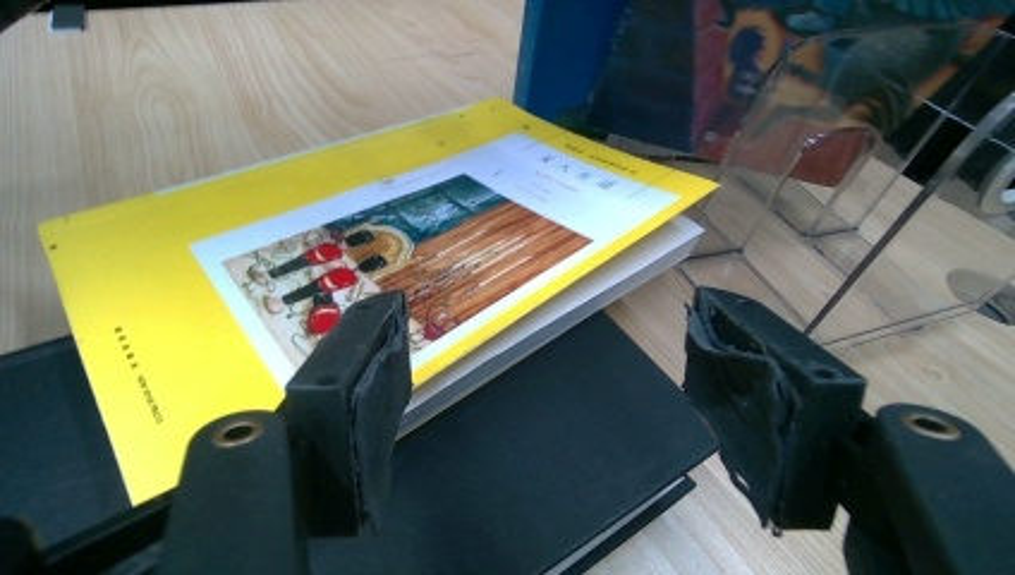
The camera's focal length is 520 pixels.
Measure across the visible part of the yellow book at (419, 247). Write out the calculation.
Actual size ≈ 22.4 cm
Edge pixels: (86, 364), (656, 165)
Apparent size = √((656 − 86)² + (364 − 165)²) = 604 px
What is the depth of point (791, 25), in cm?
27.9
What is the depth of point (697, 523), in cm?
19.2
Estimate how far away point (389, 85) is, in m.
0.400
